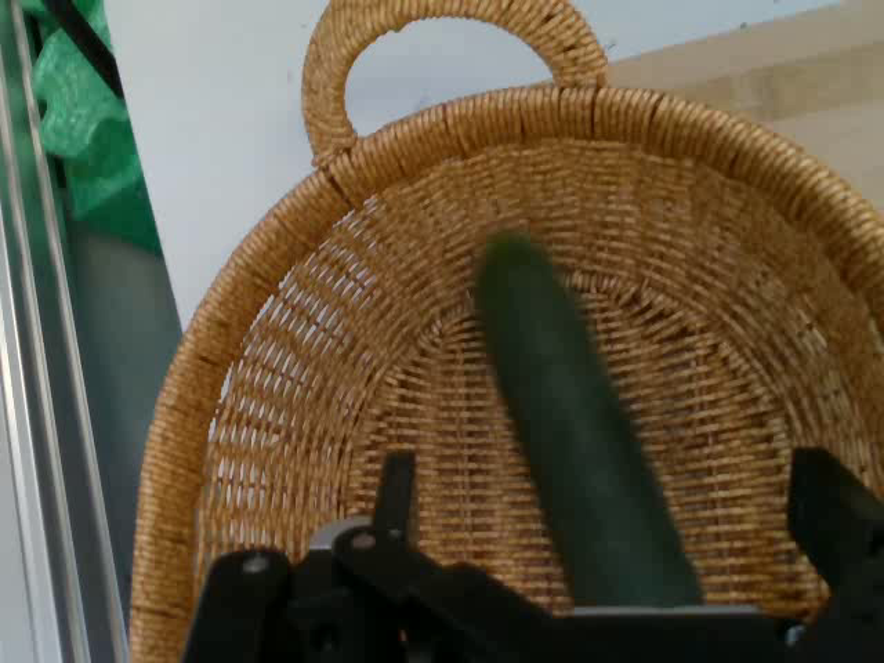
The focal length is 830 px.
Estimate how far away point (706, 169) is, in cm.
26.5
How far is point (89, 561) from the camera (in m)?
0.52
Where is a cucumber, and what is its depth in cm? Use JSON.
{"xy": [602, 503], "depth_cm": 25.9}
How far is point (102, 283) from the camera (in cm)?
65.3
